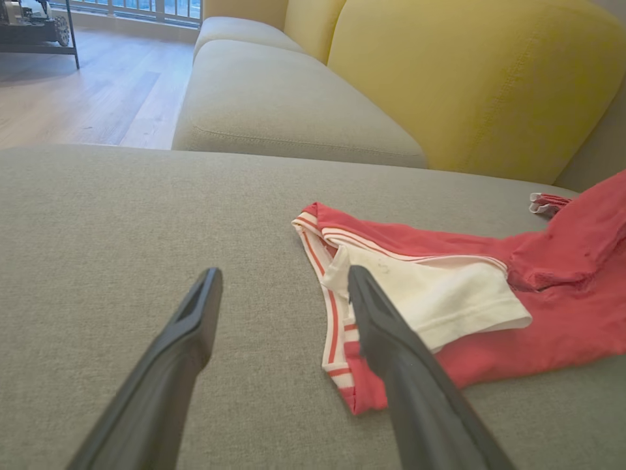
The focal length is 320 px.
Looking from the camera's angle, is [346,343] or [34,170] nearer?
[346,343]

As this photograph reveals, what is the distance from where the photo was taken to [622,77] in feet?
2.213

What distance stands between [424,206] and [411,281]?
0.171 meters

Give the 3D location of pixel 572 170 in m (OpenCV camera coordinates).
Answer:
(0.613, -0.153, 0.795)

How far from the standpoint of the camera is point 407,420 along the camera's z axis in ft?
0.213

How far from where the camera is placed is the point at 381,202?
0.391 meters

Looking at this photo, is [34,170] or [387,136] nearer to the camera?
[34,170]

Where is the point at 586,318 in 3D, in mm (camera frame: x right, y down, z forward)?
(242, 74, 291)

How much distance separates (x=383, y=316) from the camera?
0.083 m

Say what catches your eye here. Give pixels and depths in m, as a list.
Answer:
- cushion (61,261): 0.219 m

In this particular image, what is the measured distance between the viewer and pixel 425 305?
0.236m

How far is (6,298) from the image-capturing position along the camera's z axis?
0.186 meters

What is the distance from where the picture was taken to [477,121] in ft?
2.293

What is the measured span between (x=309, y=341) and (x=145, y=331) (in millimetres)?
108

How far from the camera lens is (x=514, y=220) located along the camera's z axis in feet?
1.408

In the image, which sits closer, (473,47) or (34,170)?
(34,170)

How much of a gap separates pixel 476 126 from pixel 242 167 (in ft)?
1.781

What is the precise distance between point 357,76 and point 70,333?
4.140 feet
